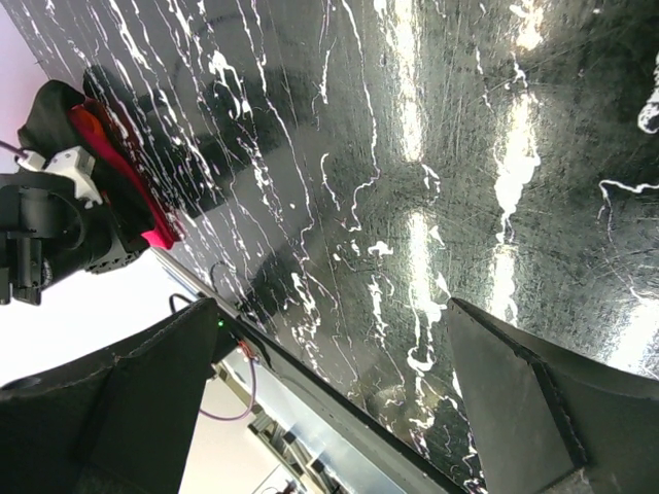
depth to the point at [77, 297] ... 81.4 centimetres.
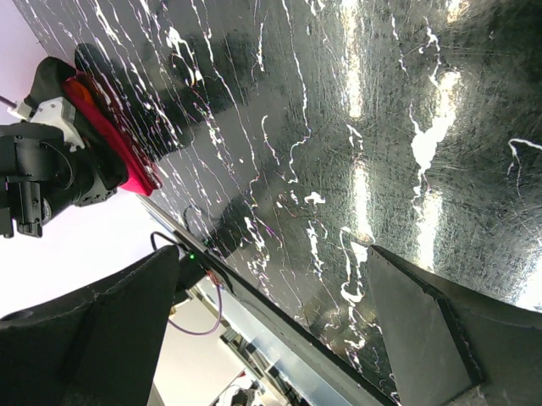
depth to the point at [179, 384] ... 251.9 centimetres.
